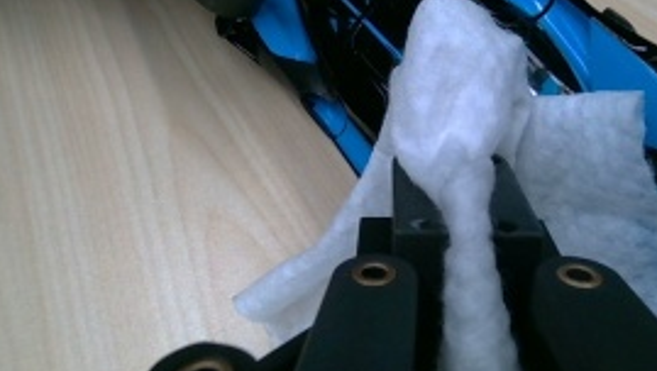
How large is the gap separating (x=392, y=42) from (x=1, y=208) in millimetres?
125

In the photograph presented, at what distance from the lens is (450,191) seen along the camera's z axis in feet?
0.27

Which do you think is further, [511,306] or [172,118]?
[172,118]

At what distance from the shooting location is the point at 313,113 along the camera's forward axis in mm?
163

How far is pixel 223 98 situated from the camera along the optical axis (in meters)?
0.18

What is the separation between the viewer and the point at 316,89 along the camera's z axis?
0.16m

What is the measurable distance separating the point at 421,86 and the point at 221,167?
86mm

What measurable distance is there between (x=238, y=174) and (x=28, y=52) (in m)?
0.11

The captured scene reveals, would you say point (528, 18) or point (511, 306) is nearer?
point (511, 306)

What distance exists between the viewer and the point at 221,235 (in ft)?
0.49

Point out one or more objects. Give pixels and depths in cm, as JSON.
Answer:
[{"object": "bunched white wipe", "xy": [450, 89], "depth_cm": 9.0}]

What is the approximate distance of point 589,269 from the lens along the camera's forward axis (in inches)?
2.55

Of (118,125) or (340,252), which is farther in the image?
(118,125)

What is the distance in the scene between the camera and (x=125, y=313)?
0.14m

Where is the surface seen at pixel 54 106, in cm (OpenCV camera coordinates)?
(-9.1, -2.7, 18.9)

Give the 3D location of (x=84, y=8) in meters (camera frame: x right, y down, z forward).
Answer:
(-0.096, -0.070, 0.218)

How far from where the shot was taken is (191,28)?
201 millimetres

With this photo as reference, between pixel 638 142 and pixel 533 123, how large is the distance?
0.02 metres
